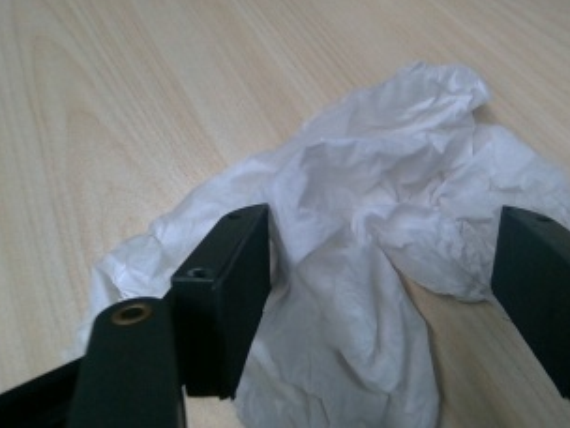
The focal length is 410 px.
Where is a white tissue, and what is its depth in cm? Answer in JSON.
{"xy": [385, 188], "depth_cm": 9.7}
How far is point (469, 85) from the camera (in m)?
0.103
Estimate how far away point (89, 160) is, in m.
0.136
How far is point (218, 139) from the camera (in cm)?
13.4
